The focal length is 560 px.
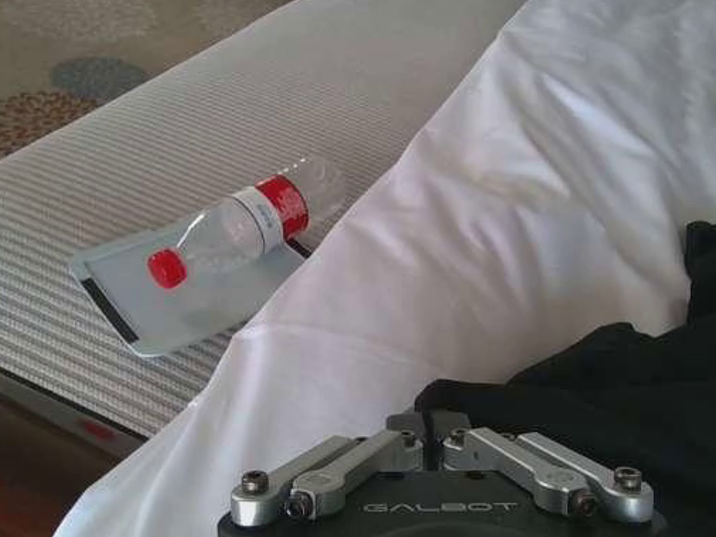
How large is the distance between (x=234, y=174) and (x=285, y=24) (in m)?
0.44

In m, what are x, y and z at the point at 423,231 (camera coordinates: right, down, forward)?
(0.040, -0.022, 0.339)

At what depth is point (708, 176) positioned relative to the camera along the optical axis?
18.13 inches

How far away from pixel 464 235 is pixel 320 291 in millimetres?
100

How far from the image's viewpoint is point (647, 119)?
0.51 metres

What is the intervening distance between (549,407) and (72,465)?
364mm

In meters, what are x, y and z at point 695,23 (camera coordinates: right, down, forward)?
(0.493, -0.359, 0.797)

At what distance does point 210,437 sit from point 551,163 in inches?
12.68

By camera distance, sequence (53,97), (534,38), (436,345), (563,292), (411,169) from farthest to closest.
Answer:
(53,97) → (534,38) → (411,169) → (563,292) → (436,345)

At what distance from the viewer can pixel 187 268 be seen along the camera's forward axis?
1.600 feet

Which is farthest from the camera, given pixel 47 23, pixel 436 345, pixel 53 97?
pixel 47 23

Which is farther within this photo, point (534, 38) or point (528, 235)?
point (534, 38)

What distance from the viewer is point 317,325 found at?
27.4 cm

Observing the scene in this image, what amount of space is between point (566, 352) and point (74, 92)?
159.9 centimetres

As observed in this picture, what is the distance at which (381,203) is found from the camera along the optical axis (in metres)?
0.39

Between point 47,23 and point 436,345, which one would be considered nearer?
point 436,345

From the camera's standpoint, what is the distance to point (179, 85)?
76.8cm

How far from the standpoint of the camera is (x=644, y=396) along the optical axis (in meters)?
0.24

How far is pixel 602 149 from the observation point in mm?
466

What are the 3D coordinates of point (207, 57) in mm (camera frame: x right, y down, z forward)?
(-218, -306, 838)

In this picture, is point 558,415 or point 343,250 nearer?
point 558,415

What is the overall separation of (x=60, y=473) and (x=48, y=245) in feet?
0.68

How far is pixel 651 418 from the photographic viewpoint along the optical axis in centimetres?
23.0
